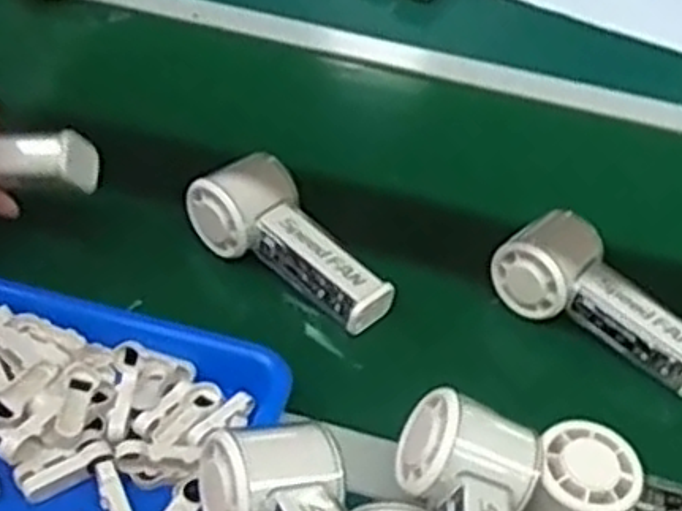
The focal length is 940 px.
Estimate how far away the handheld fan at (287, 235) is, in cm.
63.8
